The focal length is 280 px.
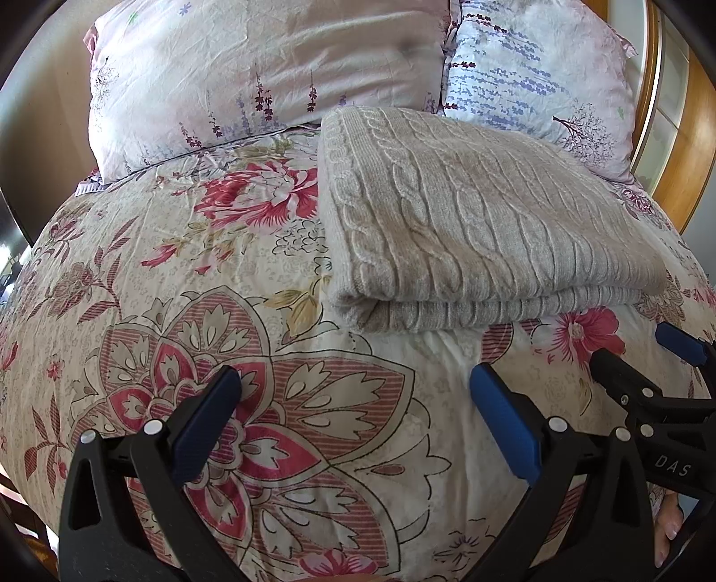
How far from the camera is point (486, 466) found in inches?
3.34

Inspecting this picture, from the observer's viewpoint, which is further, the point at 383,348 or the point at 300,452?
the point at 383,348

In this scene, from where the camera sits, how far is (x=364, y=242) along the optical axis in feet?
0.362

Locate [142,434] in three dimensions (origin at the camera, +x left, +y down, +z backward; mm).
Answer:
(65, 43, -56)

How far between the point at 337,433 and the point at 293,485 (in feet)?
0.093

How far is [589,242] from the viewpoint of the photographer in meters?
0.104

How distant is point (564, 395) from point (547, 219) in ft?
0.292

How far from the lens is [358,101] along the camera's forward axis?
0.879 feet

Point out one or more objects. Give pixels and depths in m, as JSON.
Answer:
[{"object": "quilt", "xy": [179, 278], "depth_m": 0.151}, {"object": "sweater", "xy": [483, 233], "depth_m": 0.120}]

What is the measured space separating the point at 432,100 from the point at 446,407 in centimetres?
35.3

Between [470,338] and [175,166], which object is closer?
[470,338]

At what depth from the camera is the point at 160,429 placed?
0.197 ft

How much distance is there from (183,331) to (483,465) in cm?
15.8

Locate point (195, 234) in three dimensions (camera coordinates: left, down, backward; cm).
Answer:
(12.0, -4.4, -17.8)

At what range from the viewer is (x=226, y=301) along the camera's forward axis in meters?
0.140

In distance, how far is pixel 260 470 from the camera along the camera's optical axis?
0.088 meters

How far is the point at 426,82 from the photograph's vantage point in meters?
0.263

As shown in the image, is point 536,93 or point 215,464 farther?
point 536,93
